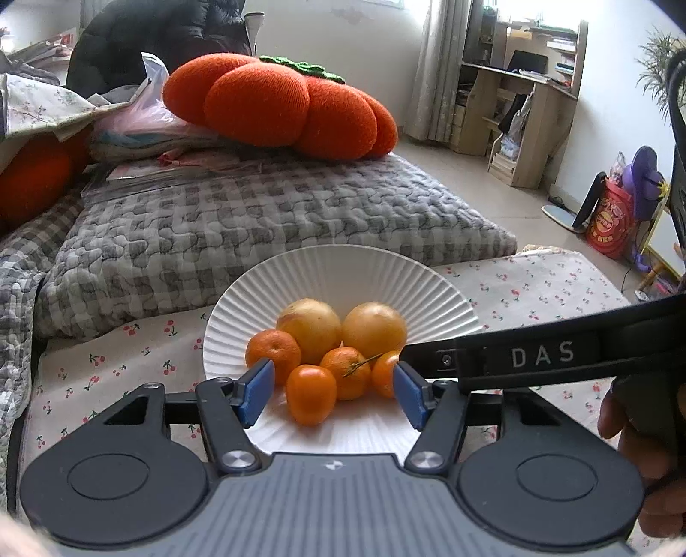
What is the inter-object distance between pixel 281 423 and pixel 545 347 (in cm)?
15.7

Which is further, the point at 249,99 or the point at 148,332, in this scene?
the point at 249,99

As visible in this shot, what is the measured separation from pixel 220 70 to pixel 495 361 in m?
0.424

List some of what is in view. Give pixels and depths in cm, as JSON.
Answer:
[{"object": "grey quilted cushion", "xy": [266, 223], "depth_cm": 30.0}, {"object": "orange pumpkin pillow", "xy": [279, 107], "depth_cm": 31.4}, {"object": "white ribbed plate", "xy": [343, 274], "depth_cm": 29.3}, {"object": "orange fruit", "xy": [310, 393], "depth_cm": 18.5}]

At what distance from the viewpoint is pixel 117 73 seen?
61.3 centimetres

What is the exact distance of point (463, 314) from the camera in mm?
250

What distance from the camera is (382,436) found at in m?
0.184

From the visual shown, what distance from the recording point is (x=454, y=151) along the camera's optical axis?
205.4 centimetres

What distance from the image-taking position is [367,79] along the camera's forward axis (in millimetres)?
1859

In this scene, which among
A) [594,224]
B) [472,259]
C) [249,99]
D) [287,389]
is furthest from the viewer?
[594,224]

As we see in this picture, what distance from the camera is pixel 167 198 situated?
1.023 ft

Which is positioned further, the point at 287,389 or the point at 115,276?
the point at 115,276

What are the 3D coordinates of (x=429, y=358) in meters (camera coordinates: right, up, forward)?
(0.041, -0.028, 0.129)

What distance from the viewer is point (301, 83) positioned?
0.329 m

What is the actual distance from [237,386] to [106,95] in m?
0.766

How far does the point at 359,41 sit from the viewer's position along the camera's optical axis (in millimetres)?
1658

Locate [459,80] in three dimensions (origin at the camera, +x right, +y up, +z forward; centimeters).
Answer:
(90.7, 153.1, 179.3)

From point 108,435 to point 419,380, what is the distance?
10.0 cm
